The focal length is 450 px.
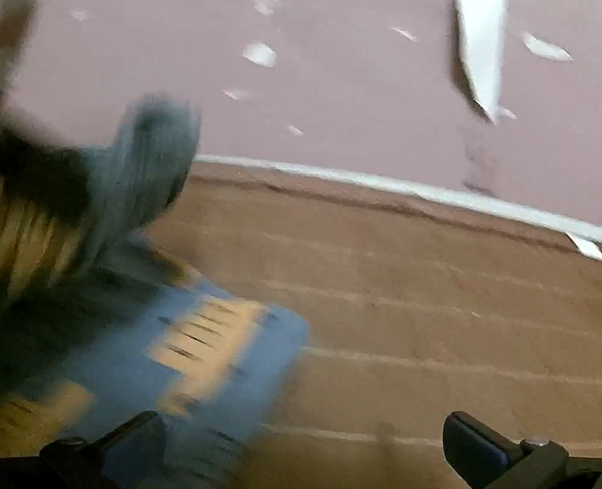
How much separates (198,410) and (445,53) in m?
0.45

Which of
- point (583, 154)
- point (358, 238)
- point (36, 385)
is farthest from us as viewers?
point (583, 154)

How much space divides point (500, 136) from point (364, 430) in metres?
0.42

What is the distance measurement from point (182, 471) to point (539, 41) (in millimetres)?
545

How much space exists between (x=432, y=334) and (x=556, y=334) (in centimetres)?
11.9

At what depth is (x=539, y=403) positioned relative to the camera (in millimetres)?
242

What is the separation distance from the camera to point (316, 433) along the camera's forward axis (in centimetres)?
20.1

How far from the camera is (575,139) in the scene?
1.607 feet

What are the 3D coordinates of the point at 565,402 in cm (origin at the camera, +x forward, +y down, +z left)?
(24.5, 9.8, -17.6)

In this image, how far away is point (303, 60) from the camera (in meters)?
0.46

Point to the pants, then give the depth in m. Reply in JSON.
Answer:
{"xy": [204, 351], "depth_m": 0.210}

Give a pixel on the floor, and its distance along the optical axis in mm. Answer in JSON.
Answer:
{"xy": [480, 327], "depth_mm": 301}

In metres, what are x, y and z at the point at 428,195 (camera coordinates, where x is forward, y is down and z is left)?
(0.505, -0.059, -0.146)

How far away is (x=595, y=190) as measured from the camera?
520 millimetres

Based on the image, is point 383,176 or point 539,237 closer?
point 539,237

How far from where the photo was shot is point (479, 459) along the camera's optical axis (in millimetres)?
100

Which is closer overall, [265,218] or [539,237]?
[265,218]

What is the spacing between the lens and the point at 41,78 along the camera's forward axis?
1.491 ft

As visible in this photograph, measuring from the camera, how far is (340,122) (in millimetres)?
494
